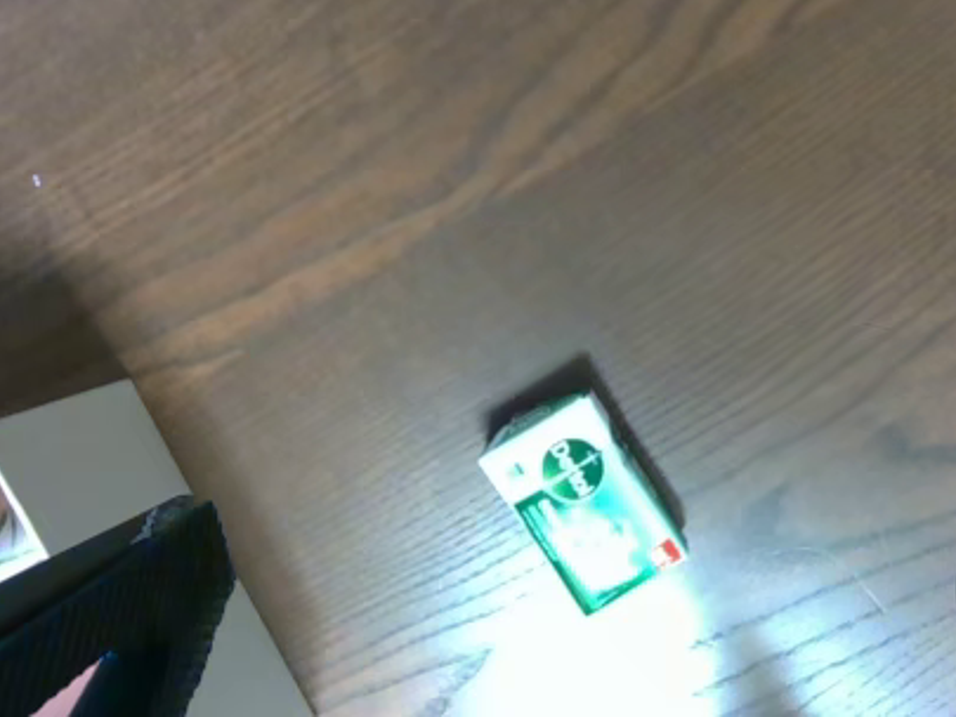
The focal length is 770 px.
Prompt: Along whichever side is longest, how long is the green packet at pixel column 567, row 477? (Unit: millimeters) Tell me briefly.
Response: 88 mm.

